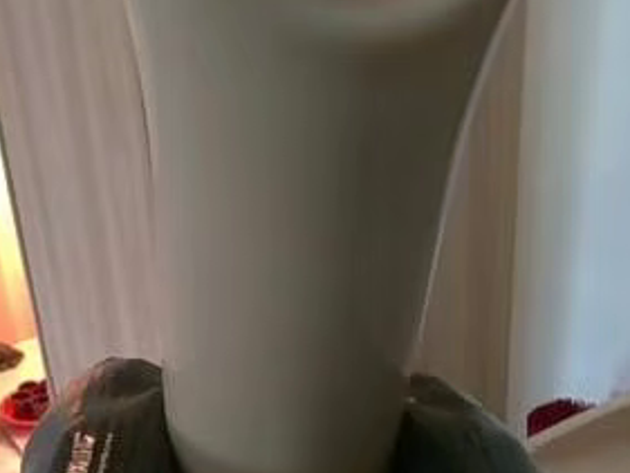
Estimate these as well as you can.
the broom handle @ <285, 252> distance from lens: 64mm
true distance the broom handle @ <285, 252> to point <50, 438>: 30mm
farther target (point <507, 353>, point <460, 72>): point <507, 353>
camera depth of point <229, 254>: 65mm
